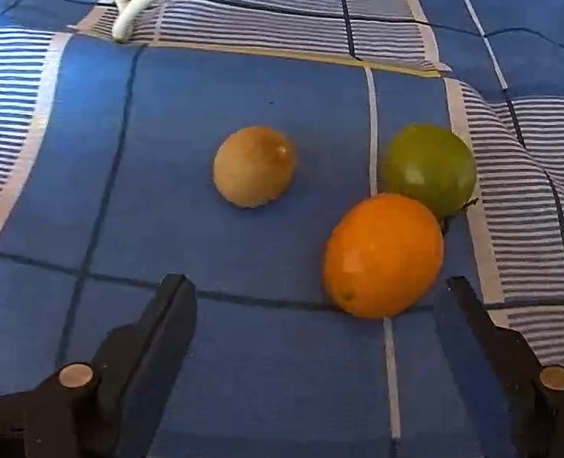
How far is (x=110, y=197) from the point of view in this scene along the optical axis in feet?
0.51

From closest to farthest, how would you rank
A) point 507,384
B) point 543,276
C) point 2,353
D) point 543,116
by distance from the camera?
point 507,384
point 2,353
point 543,276
point 543,116

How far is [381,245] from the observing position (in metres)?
0.13

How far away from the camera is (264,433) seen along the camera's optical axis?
12.2cm

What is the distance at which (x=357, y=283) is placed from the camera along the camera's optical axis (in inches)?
5.12

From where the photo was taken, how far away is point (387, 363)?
0.447 ft

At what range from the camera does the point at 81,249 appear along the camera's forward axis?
0.14 m

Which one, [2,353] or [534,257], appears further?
[534,257]

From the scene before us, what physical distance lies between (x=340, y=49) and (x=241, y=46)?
0.157 ft

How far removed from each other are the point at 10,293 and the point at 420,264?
0.12 m

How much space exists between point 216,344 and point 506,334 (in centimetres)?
8.0

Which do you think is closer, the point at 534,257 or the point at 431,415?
the point at 431,415

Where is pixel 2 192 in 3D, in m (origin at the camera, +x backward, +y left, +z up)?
(-0.147, 0.101, 0.010)

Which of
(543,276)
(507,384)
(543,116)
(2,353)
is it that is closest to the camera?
(507,384)

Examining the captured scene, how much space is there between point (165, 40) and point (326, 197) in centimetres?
10.8

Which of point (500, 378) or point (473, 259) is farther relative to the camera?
point (473, 259)

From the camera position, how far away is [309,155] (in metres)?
0.17

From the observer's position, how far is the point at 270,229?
156mm

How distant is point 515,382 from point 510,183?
0.12 m

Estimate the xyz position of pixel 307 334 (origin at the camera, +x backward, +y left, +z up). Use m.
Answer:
(-0.139, -0.007, -0.032)

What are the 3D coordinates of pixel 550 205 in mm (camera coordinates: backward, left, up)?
(-171, -110, 7)

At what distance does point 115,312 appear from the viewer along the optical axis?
13.3 centimetres
